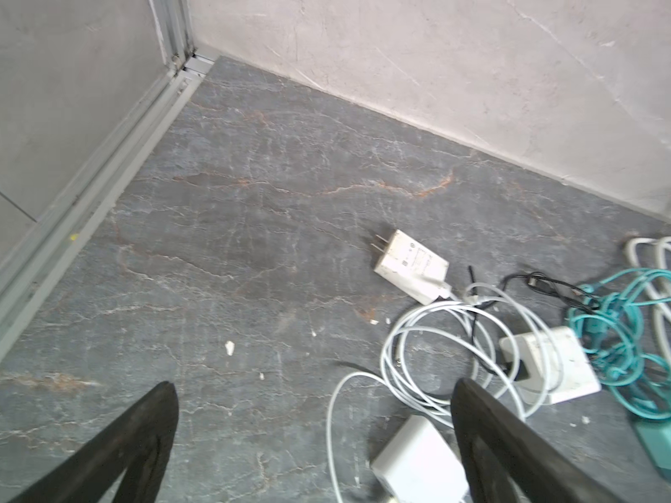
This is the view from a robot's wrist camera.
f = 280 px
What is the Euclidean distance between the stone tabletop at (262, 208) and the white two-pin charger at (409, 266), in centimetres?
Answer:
Roughly 15.7 cm
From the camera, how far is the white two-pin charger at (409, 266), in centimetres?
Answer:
Roughly 27.3 cm
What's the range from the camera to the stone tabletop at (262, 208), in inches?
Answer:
Roughly 11.3 in
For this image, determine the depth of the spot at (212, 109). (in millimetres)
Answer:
Roughly 324 mm
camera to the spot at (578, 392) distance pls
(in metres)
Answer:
Roughly 0.263 m
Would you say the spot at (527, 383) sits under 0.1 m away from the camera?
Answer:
Nope
